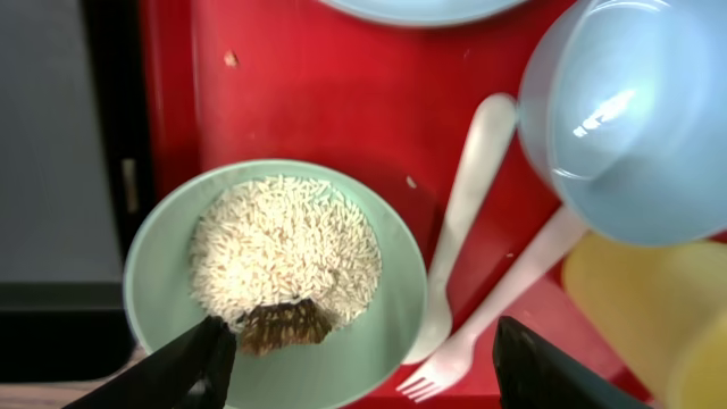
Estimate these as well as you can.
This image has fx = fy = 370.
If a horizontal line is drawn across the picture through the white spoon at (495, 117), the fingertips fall below it.
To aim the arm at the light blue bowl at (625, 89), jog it 12.9 cm right and 4.5 cm up.
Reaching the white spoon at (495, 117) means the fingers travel 6.4 cm right, 3.2 cm up and 10.8 cm forward.
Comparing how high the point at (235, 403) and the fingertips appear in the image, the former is lower.
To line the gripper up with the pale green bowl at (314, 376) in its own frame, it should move 2.3 cm left and 8.0 cm down.
